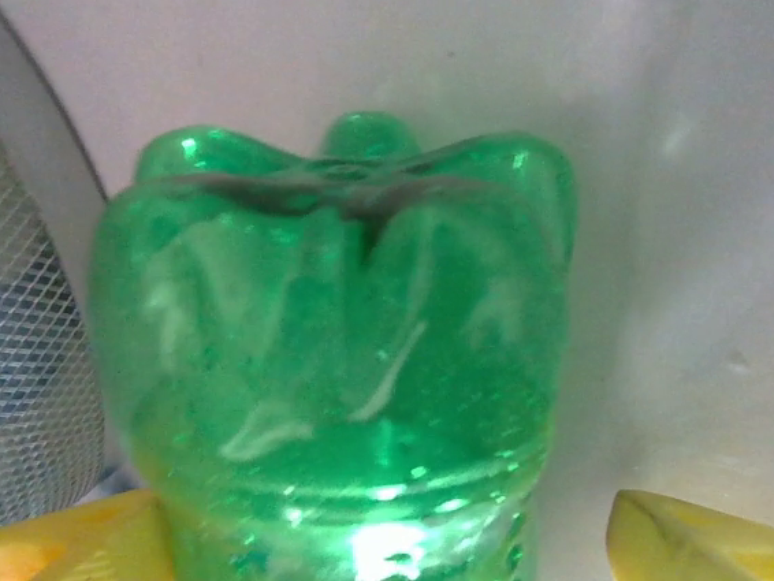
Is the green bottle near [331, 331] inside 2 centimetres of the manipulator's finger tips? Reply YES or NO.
NO.

